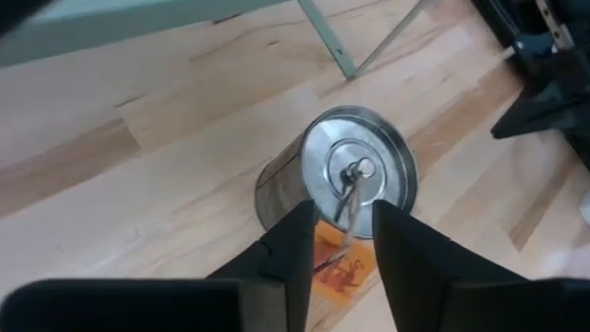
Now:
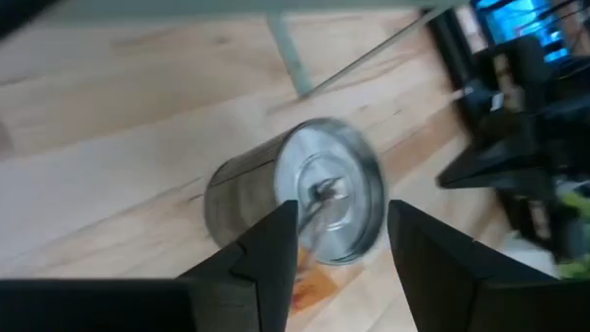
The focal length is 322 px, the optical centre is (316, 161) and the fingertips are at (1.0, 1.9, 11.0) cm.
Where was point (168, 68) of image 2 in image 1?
[231, 73]
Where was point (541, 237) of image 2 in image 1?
out of view
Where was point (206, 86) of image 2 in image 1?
[263, 83]
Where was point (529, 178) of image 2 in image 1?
out of view
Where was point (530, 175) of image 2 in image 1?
out of view
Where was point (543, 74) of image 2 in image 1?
[586, 3]
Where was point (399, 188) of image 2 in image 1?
[459, 148]
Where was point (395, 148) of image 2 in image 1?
[449, 112]
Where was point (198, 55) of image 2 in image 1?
[254, 59]
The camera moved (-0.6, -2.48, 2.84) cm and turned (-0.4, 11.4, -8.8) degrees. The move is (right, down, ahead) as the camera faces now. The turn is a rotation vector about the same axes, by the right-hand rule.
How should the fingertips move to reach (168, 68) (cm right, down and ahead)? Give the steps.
In image 1: (231, 73)
Lens distortion: small
With the camera's turn undone = (231, 73) rotated by (0.4, -11.4, 8.8) degrees = (174, 46)
Parallax in y = 46 - 68 = -22 px
Pixels from centre = 46 - 161 = -115 px
Depth = (focal length × move down - pixels from centre × move ahead) / parallax = (322 × (-2.48) - (-115) × 2.84) / (-22) = (-798.56 - (-326.6)) / (-22) = -471.96 / (-22) = 21.5 cm
Right of the camera = (x - centre x) × depth / focal length = (168 - 316) × 21.5 / 322 = -9.9 cm
Down from the camera = (y - centre y) × depth / focal length = (68 - 161) × 21.5 / 322 = -6.2 cm
Offset = (right, down, depth) - fingertips = (-9.9, -6.2, 21.5) - (1.0, 1.9, 11.0) = (-10.9, -8.1, 10.5) cm
Between the fingers? no
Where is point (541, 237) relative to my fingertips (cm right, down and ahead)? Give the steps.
In image 1: out of view, so can't triangulate
Depth by eye ≈ 28.0 cm
Right of the camera ≈ 19.9 cm
Down from the camera ≈ 6.7 cm
Offset = (right, down, depth) - fingertips = (19.9, 6.7, 28.0) - (1.0, 1.9, 11.0) = (18.9, 4.8, 17.0) cm
Between the fingers? no
